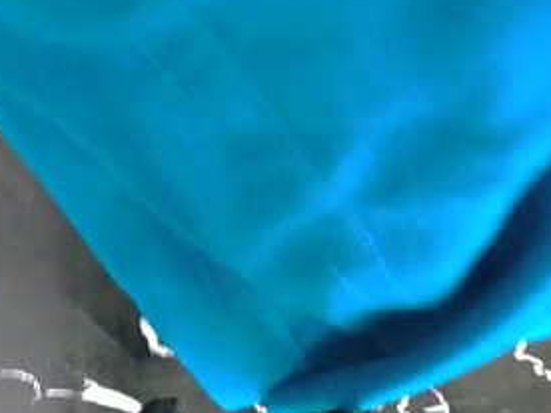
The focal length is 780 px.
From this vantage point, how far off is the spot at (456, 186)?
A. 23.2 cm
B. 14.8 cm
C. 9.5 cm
C. 9.5 cm
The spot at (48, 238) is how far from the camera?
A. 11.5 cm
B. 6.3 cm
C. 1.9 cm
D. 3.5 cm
A. 11.5 cm
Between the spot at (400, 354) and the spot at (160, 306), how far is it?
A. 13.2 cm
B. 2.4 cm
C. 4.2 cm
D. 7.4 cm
C. 4.2 cm
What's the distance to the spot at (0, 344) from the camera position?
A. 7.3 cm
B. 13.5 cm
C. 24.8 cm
B. 13.5 cm
